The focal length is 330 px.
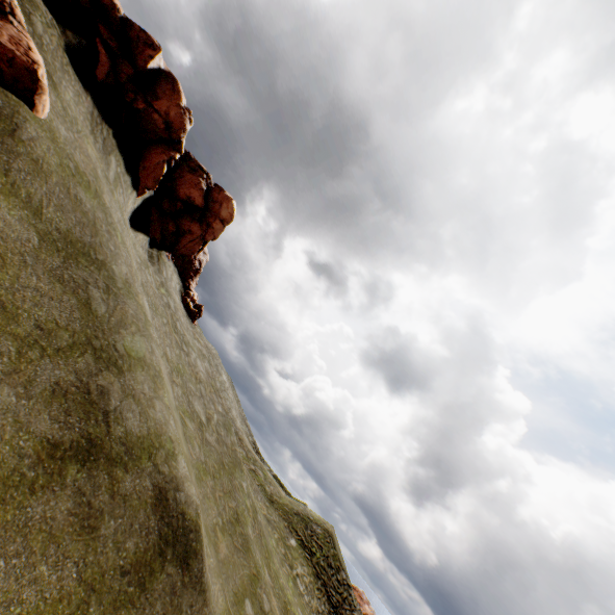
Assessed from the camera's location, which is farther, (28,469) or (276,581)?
(276,581)

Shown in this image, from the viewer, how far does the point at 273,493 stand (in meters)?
41.3

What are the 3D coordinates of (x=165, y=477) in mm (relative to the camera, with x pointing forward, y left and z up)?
(11996, 5153, -6093)

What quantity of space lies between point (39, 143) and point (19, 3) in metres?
6.66

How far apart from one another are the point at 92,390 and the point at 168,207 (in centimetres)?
2136

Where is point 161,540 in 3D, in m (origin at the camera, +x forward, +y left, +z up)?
(10.63, 4.69, -7.41)

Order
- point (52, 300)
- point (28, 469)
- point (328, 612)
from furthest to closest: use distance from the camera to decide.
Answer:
point (328, 612) > point (52, 300) > point (28, 469)

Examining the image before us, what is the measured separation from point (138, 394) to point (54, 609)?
6.14 metres

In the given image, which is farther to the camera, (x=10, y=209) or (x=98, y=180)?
(x=98, y=180)

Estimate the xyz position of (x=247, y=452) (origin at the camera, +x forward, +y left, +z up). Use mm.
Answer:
(43821, 8132, -18922)

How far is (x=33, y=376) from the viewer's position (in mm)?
8486

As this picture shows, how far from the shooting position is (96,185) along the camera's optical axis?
1390cm

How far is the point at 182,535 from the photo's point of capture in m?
11.6

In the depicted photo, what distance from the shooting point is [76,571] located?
7.75 meters

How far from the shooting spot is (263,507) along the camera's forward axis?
35.2m

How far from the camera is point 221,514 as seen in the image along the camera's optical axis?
19.0 meters

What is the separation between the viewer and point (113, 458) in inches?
391

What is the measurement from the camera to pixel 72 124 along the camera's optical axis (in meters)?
13.4

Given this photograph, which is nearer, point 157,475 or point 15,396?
point 15,396

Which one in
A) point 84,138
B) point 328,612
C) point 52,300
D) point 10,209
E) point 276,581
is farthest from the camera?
point 328,612

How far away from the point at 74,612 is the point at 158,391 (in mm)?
7599

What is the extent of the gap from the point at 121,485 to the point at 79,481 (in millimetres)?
1525

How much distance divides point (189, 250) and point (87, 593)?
27.0m
